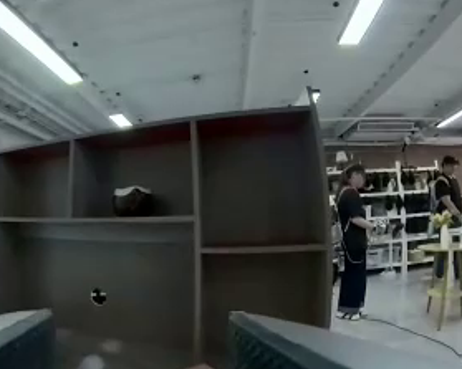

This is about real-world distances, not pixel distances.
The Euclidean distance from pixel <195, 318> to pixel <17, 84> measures 3.4 m.
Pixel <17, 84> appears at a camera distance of 2.2 m.
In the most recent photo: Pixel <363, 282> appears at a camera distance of 2.4 m.
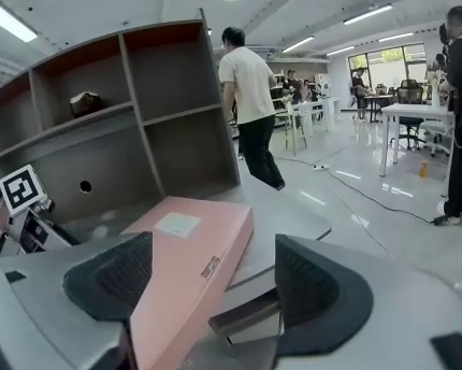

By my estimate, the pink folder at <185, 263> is 0.2 m from the camera.
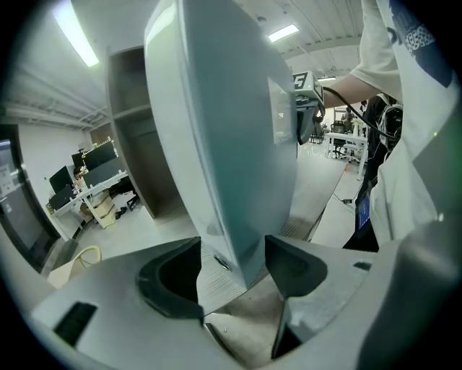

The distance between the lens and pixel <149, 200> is 0.3 m.
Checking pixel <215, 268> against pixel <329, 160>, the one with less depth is pixel <215, 268>.
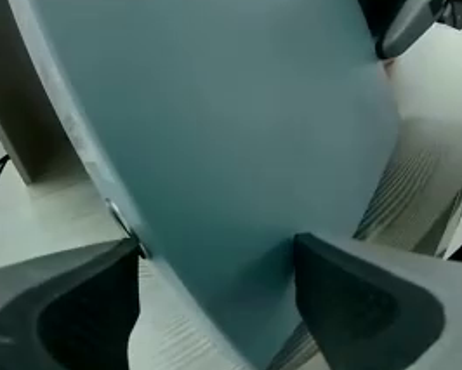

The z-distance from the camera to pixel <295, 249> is 0.1 m.
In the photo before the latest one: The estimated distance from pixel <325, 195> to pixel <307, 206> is 0.1 m.
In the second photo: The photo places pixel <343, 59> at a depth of 3.8 m.
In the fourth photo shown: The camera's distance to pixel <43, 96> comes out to 0.4 m.
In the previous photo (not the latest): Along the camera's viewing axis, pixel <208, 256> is 0.2 m out.
